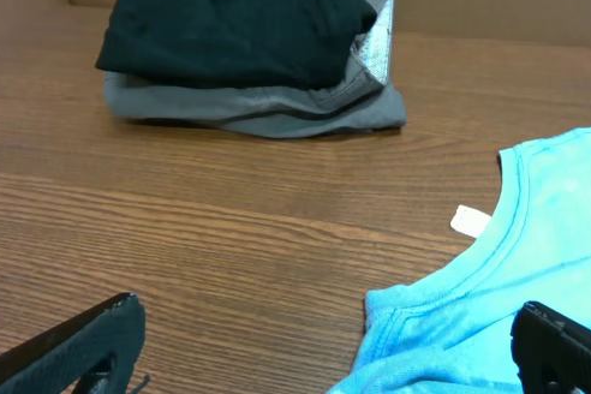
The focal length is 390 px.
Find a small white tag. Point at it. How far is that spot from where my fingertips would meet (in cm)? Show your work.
Where the fingertips would meet: at (327, 316), depth ≈ 9.5 cm
Small white tag: at (470, 220), depth ≈ 28.2 cm
Forward = object depth - fingertip depth = 28.2 - 9.5 = 18.7 cm
Right of the fingertips ≈ 10.1 cm
Down from the fingertips ≈ -0.3 cm
Distance = √(forward² + right² + down²) = √(18.7² + 10.1² + (-0.3)²) = 21.3 cm
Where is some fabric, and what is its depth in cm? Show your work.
Pixel: (222, 25)
Edges: (109, 25), (371, 25)
Span in pixels = 371 - 109 = 262 px
Real span ≈ 21.7 cm
Depth = focal length · real span / span in pixels = 390 · 21.7 / 262 = 32.3 cm
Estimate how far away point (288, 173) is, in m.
0.32
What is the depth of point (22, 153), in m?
0.33
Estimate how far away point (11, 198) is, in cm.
29.3
